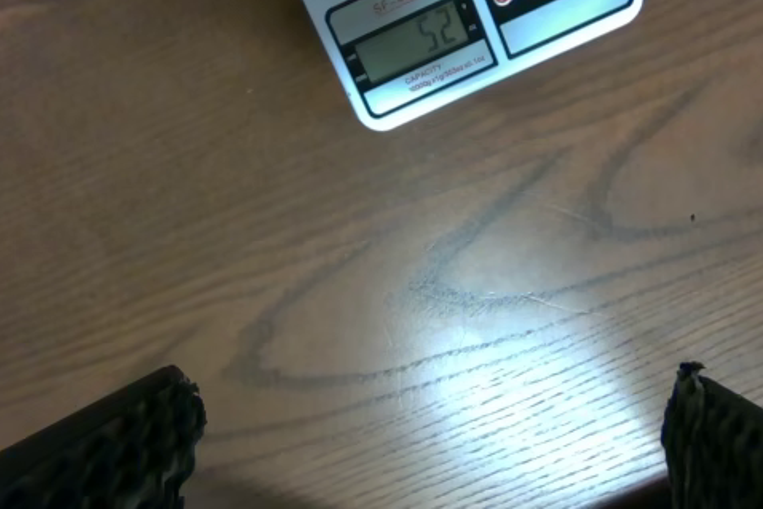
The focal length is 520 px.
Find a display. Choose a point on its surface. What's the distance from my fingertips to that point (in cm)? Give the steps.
Where the fingertips would meet: at (432, 405), depth ≈ 9.5 cm
Display: at (428, 35), depth ≈ 24.9 cm
Forward = object depth - fingertip depth = 24.9 - 9.5 = 15.4 cm
Right of the fingertips ≈ -0.4 cm
Down from the fingertips ≈ -12.3 cm
Straight-line distance = sqrt(forward^2 + right^2 + down^2) = sqrt(15.4^2 + (-0.4)^2 + (-12.3)^2) = 19.7 cm
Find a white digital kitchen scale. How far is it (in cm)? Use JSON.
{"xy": [442, 8], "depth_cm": 24.6}
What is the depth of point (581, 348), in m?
0.289
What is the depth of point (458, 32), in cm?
24.9
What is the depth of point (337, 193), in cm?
27.7
